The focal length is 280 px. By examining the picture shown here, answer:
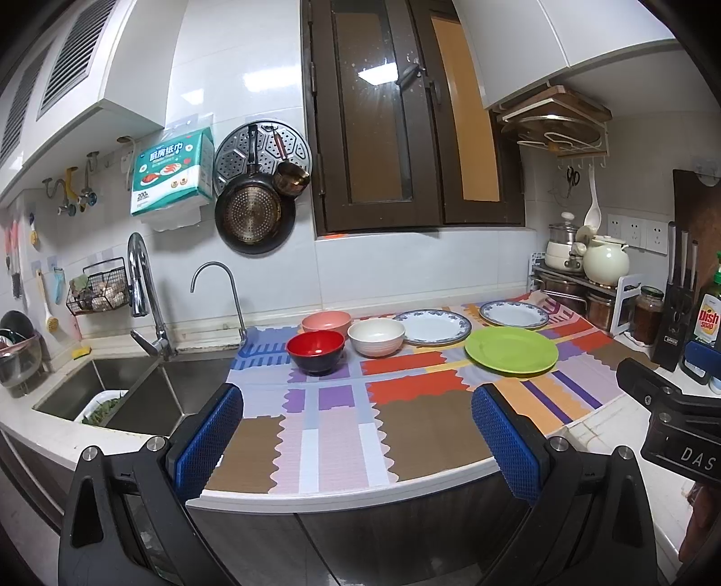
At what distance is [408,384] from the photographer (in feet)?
1.595

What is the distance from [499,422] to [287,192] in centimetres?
68.1

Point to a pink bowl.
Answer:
(326, 321)

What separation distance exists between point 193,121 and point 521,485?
0.940m

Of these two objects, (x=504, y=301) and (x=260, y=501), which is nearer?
(x=260, y=501)

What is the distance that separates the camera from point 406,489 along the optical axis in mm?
283

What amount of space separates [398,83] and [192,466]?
0.874 meters

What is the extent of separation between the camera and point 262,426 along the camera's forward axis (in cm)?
39.9

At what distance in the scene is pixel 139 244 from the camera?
53.8 cm

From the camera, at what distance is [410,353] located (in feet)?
1.958

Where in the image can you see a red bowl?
(316,350)

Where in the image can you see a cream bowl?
(377,335)

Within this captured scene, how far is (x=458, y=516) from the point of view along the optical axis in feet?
1.116

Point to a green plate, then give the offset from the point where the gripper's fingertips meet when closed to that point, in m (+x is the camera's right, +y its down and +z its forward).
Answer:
[511,350], offset (0.340, 0.063, 0.409)

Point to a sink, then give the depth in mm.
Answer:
[134, 397], 499 mm

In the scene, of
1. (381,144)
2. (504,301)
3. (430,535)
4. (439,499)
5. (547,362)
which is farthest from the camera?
(504,301)

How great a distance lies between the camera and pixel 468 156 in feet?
2.561

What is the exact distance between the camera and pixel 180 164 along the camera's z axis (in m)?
0.521

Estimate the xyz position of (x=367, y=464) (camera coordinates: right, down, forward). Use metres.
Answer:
(0.013, 0.204, 0.319)

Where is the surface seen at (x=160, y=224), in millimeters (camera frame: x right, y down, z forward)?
(-532, -220, 587)

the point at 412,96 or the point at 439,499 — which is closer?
the point at 439,499

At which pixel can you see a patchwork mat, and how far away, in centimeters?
[342,432], 38.0 centimeters

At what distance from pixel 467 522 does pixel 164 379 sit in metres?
0.836
